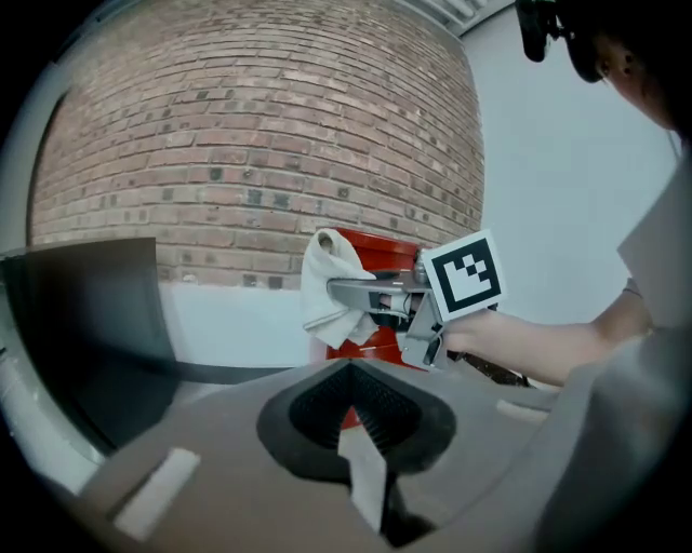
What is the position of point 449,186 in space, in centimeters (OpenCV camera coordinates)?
(45.7, -41.9, 61.1)

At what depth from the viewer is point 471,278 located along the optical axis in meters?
0.117

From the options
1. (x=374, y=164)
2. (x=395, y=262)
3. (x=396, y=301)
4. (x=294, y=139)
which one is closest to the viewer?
(x=396, y=301)

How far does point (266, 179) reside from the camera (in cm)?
39.6

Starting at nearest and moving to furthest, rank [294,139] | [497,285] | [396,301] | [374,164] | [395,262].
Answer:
1. [497,285]
2. [396,301]
3. [395,262]
4. [294,139]
5. [374,164]

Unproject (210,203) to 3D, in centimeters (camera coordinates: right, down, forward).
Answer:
(-39.1, -21.4, 35.7)

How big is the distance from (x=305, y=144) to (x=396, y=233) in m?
0.428

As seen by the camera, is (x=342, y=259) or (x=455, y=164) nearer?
(x=342, y=259)

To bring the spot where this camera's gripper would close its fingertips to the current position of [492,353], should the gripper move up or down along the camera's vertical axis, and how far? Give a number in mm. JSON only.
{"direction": "down", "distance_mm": 23}

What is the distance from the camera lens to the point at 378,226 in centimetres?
54.7

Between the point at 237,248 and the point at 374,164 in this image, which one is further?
the point at 374,164

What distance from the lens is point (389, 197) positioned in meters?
0.533

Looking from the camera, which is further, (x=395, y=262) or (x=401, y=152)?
(x=401, y=152)

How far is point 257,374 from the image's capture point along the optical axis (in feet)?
1.512

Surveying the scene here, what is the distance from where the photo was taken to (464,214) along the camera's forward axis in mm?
681

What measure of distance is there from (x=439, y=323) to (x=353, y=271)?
0.116 metres

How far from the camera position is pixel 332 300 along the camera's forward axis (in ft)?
0.698

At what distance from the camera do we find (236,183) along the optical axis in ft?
1.212

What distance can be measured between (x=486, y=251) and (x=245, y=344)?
59.6 cm

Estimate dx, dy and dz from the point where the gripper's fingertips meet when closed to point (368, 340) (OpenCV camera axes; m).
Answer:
(0.032, 0.070, 0.199)

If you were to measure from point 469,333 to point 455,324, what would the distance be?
0.020 meters

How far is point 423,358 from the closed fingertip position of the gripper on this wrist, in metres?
0.107

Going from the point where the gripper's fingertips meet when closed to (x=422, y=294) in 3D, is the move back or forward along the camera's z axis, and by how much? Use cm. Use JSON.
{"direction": "forward", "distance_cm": 3.8}

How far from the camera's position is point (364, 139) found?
45.3 cm

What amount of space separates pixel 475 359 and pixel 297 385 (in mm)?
1019

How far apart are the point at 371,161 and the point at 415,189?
20.6cm

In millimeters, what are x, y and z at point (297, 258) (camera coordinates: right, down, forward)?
(-154, -61, 483)
